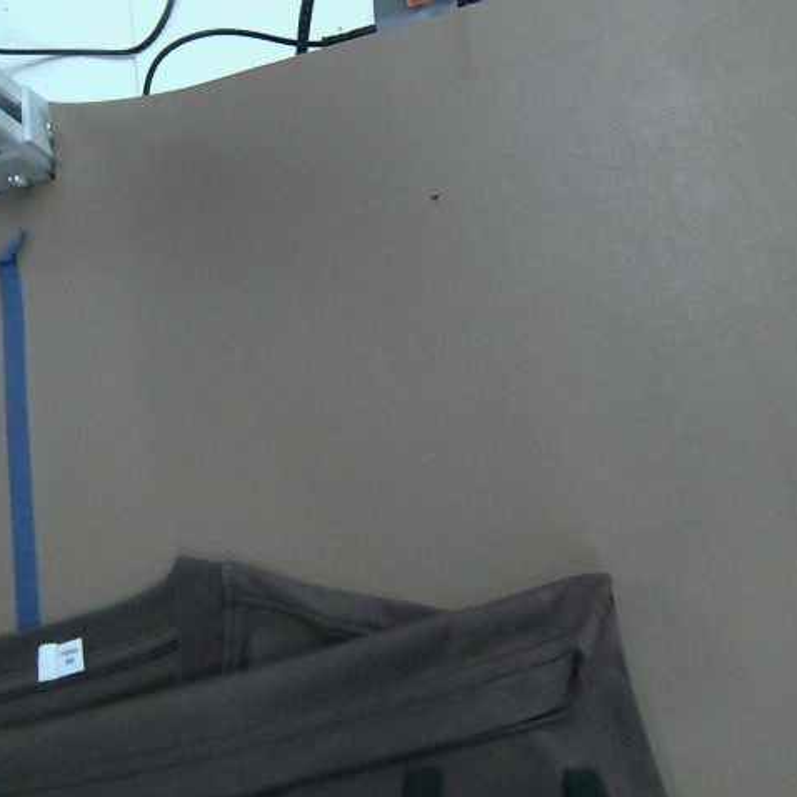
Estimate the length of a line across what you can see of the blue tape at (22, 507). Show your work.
True size ≈ 16.1 cm
Edges: (9, 244), (25, 629)
Size in the image = √((25 − 9)² + (629 − 244)²) = 385 px
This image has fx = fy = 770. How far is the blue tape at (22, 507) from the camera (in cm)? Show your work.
Distance from the camera = focal length × true size / size in the image = 770 × 16.1 / 385 = 32.2 cm
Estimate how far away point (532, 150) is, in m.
0.30
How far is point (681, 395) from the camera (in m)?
0.27
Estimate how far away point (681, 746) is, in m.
0.25
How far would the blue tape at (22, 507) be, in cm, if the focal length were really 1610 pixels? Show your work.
Distance from the camera = focal length × true size / size in the image = 1610 × 16.1 / 385 = 67.3 cm
